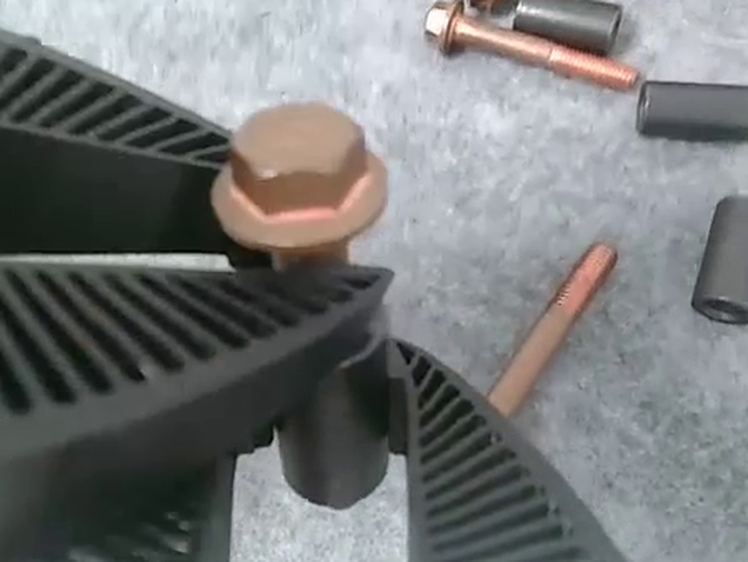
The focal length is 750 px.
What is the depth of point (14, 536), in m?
0.06
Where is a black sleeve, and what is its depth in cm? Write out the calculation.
Position in the image: (329, 452)
Endpoints: (282, 425), (390, 425)
Apparent size = 390 - 282 = 108 px
Real size ≈ 1.8 cm
Depth = focal length * real size / apparent size = 750 * 1.8 / 108 = 12.5 cm
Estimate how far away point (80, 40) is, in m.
0.31
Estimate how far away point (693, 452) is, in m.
0.21
